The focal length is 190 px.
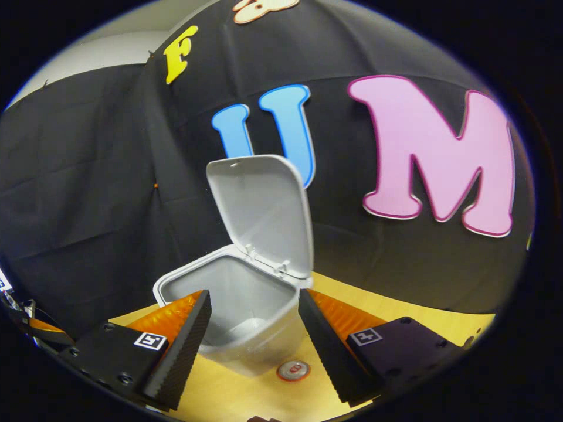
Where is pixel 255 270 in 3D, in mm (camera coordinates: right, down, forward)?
(-44, 125, 329)

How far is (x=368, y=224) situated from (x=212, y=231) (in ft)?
2.12

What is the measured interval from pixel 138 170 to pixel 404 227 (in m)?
1.07

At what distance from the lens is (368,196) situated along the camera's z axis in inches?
14.55

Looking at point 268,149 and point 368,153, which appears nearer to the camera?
point 368,153

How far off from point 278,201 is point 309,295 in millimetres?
136

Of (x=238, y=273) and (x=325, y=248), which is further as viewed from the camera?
(x=325, y=248)

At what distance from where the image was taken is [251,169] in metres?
0.23

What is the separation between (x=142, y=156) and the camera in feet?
2.32

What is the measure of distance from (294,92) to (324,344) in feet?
1.56

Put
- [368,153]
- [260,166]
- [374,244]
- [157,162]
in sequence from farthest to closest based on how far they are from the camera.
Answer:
[157,162]
[374,244]
[368,153]
[260,166]

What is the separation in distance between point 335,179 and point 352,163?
0.06m

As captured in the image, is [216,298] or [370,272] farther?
[370,272]

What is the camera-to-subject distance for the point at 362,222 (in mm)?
409

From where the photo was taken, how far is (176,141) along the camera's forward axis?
75.7cm

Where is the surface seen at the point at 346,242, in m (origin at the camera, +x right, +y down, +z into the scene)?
(0.175, 0.092, 0.468)

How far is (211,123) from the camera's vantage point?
0.58 metres

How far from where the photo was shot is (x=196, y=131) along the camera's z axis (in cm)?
66.6

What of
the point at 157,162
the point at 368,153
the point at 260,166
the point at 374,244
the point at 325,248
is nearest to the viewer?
the point at 260,166

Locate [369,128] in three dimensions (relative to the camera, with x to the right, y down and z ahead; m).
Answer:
(0.175, -0.174, 0.299)

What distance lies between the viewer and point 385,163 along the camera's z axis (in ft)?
1.02

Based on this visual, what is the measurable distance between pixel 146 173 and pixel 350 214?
922mm

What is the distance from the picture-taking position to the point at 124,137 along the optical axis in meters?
0.57
